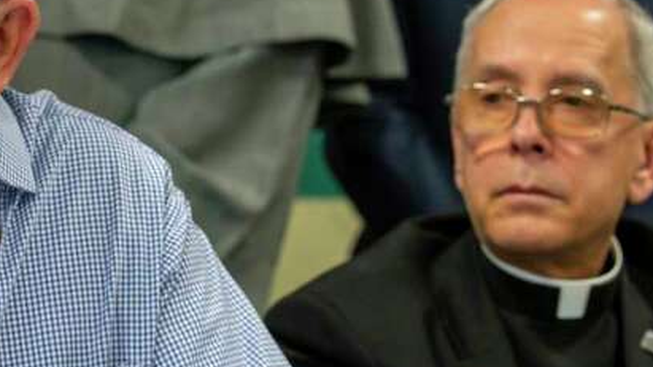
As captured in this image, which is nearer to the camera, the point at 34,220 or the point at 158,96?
the point at 34,220

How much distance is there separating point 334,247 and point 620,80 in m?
2.87

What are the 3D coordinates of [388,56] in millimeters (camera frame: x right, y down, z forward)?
(125, -257, 8304)

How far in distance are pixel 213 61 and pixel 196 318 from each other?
86.8 inches

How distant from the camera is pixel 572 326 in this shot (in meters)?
7.11

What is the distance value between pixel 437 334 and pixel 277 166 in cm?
104

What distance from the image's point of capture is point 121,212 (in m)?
5.73

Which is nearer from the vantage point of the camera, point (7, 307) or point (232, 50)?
point (7, 307)

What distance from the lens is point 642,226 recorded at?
743cm

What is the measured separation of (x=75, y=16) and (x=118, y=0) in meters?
0.09

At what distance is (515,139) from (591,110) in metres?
0.19

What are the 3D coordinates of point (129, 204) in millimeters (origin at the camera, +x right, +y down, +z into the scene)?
(-278, 29, 5768)

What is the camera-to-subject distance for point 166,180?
5907 mm

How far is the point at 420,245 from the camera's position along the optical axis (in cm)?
715

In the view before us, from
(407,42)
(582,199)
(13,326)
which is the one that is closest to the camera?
(13,326)

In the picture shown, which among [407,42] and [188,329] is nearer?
[188,329]

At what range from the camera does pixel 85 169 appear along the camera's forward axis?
5.81m

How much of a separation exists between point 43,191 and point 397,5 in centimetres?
326

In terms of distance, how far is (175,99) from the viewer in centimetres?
772

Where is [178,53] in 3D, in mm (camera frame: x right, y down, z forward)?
(-282, -249, 7817)

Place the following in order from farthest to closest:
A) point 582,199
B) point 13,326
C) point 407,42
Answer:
point 407,42 > point 582,199 > point 13,326

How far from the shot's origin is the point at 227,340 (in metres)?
5.66

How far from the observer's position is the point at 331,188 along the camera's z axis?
32.9 ft
